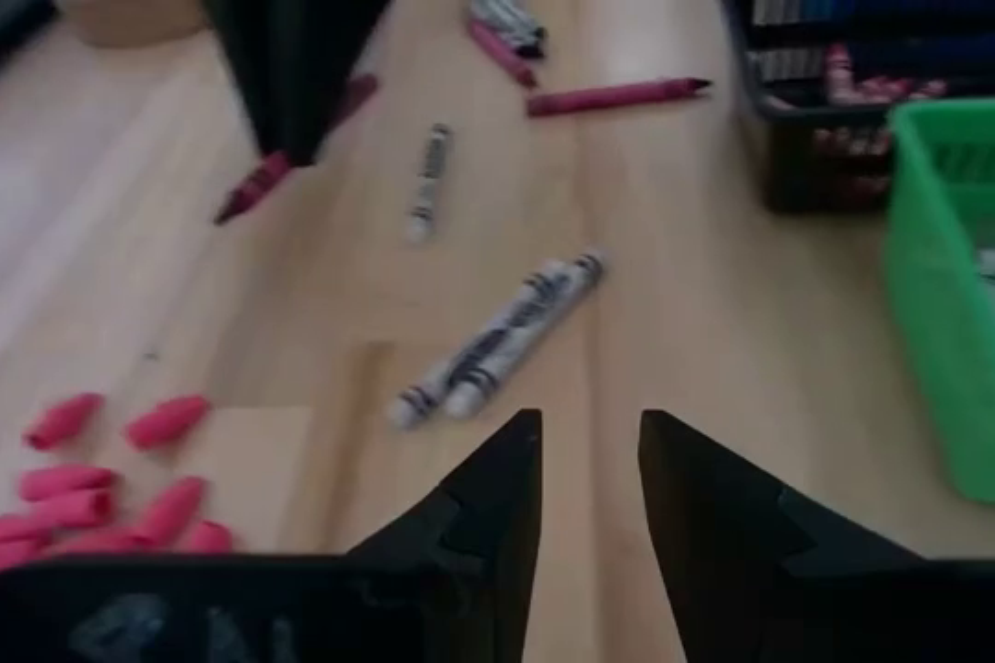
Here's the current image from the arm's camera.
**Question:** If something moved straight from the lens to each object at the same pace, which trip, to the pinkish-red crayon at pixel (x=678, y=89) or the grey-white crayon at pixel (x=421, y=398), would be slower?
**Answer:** the pinkish-red crayon

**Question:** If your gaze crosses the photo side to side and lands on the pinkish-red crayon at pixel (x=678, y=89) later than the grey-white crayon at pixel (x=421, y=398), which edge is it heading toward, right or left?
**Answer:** right

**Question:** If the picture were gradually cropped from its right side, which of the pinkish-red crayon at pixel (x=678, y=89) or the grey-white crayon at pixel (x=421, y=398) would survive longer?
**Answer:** the grey-white crayon

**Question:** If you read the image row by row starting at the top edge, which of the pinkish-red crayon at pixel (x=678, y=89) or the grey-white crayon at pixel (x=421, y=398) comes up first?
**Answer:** the pinkish-red crayon

